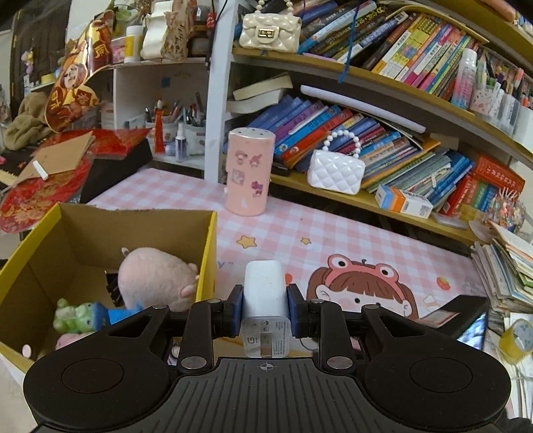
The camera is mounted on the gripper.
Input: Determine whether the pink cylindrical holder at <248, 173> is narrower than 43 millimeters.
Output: no
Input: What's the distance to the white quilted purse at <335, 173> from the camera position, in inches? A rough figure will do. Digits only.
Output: 21
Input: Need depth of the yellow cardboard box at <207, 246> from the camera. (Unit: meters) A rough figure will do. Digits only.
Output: 0.23
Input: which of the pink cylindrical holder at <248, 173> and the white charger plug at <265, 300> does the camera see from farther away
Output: pink cylindrical holder
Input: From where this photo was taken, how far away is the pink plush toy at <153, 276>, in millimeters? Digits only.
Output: 254
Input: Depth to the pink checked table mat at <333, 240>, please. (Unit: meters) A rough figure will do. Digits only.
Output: 0.48
